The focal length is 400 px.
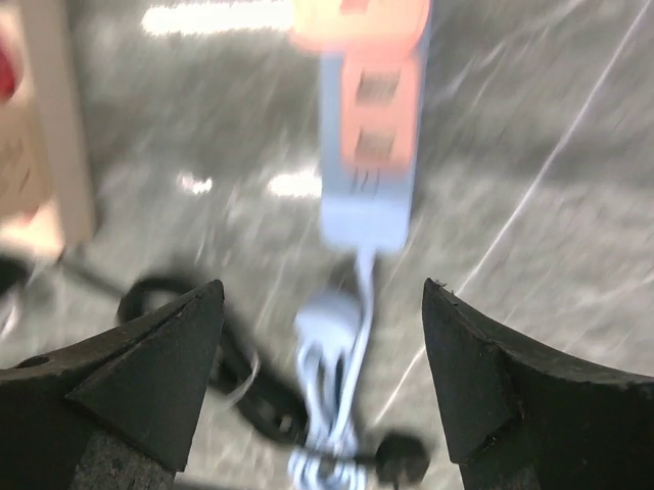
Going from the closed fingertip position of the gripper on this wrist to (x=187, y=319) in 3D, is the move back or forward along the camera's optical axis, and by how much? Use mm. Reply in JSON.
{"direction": "back", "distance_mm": 35}

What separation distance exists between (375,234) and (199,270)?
0.429 feet

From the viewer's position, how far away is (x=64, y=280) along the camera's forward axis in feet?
0.969

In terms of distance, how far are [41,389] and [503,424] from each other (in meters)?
0.080

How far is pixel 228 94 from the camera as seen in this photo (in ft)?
0.691

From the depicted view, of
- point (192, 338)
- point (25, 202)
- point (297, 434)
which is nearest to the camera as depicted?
point (192, 338)

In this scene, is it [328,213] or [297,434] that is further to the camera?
[297,434]

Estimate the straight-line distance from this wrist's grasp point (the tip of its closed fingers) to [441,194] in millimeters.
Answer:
99

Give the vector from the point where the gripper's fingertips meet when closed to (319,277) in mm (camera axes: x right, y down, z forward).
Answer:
(-4, 3, 102)

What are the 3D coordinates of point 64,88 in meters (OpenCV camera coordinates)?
(-0.147, -0.084, 0.216)

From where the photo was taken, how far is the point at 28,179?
0.667 ft

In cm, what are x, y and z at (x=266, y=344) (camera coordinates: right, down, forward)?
(-4.9, 7.2, 28.5)

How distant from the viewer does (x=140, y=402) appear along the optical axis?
3.43 inches

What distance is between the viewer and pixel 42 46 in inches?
7.80

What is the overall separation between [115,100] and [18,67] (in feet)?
0.142

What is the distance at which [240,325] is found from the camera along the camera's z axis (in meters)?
0.282

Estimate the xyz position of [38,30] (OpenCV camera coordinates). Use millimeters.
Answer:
(-145, -104, 194)

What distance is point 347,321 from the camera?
21.9cm

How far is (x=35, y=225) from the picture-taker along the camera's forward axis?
235 mm

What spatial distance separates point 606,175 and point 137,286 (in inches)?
11.07

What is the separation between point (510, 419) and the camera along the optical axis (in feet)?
0.247

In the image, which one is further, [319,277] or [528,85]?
[319,277]

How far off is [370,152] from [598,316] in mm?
180

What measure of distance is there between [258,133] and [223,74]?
3.4 centimetres

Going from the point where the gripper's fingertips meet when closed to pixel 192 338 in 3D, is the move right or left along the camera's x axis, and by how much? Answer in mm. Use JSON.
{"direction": "left", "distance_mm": 37}

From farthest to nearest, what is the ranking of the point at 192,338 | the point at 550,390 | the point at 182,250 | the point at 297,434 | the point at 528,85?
the point at 297,434, the point at 182,250, the point at 528,85, the point at 192,338, the point at 550,390

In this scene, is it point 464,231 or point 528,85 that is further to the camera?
point 464,231
